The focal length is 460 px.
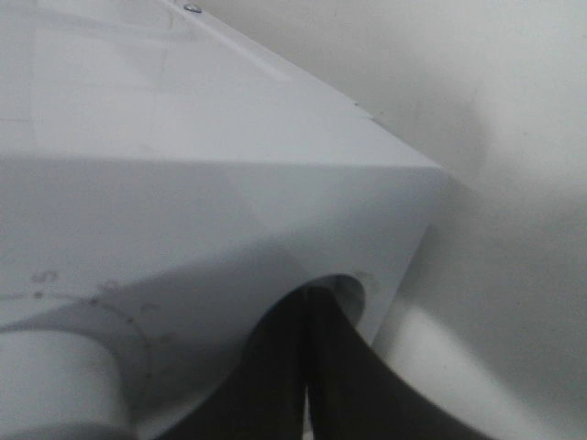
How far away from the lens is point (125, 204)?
67 millimetres

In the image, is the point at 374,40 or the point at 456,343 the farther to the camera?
the point at 374,40

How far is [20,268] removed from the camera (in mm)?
63

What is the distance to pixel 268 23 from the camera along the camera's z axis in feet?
0.71

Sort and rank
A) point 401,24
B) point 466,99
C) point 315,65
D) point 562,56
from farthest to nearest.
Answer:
point 315,65 → point 401,24 → point 466,99 → point 562,56

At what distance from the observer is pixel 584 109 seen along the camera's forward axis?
106 millimetres

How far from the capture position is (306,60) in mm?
193

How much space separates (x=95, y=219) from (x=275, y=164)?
30 mm

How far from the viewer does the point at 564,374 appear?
0.354 ft

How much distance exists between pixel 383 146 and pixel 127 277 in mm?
65

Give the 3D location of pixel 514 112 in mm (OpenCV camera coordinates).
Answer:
(57, -24, 119)

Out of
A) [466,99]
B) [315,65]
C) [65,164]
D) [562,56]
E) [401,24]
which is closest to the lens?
[65,164]

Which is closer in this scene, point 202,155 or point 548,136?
point 202,155

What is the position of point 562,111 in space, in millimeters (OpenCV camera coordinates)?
(64, -22, 110)

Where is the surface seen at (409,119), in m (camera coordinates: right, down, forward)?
(0.037, -0.027, 0.147)

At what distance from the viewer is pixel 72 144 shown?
63 millimetres

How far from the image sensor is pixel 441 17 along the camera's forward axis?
138 millimetres

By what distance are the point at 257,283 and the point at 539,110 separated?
8.1 cm

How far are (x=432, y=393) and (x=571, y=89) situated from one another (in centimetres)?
9.2

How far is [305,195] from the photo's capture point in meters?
0.09

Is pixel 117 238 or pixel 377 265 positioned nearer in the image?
pixel 117 238

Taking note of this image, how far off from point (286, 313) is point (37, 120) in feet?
0.20

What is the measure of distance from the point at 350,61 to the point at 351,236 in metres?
0.09
